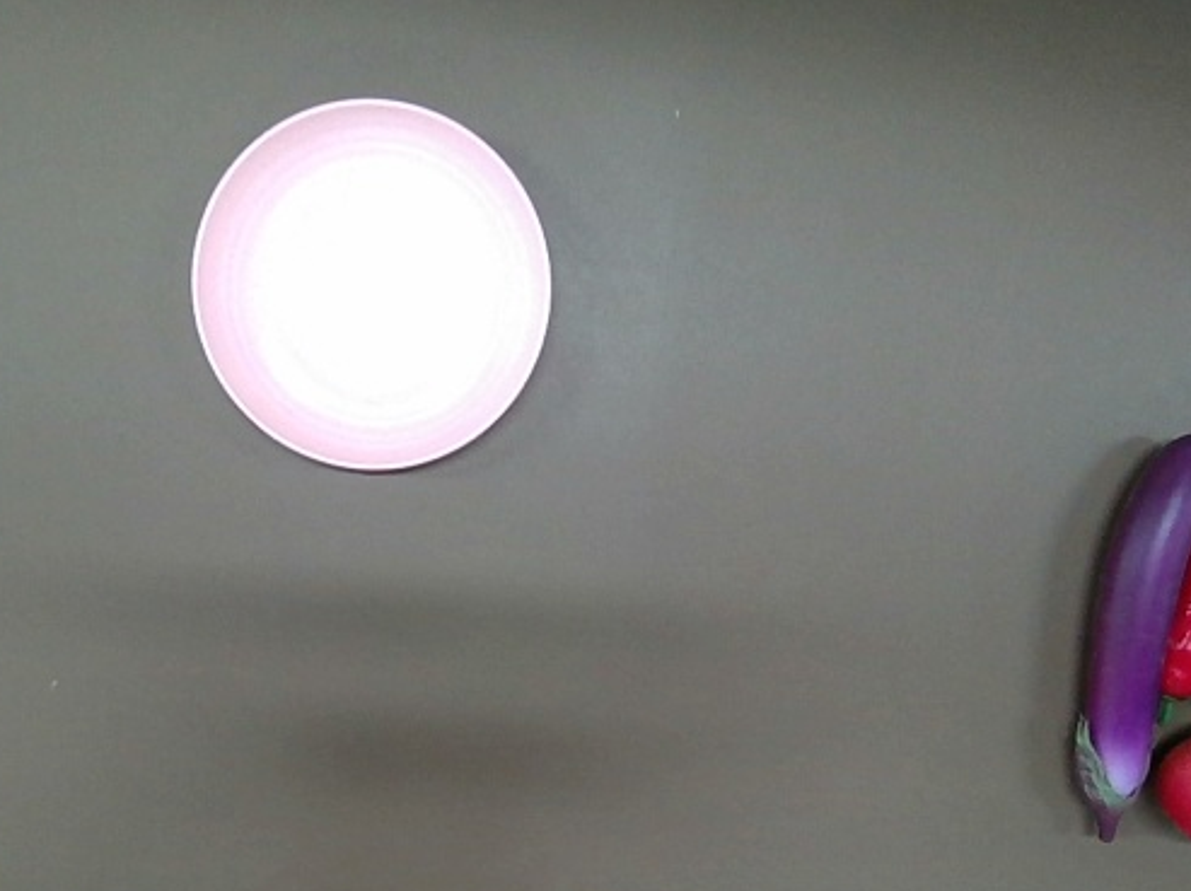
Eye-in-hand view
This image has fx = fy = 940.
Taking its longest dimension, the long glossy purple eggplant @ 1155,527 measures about 22.7 centimeters.
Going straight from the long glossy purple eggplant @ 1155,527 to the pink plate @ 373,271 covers 47.1 centimeters.
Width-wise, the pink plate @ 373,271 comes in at 19.7 centimeters.
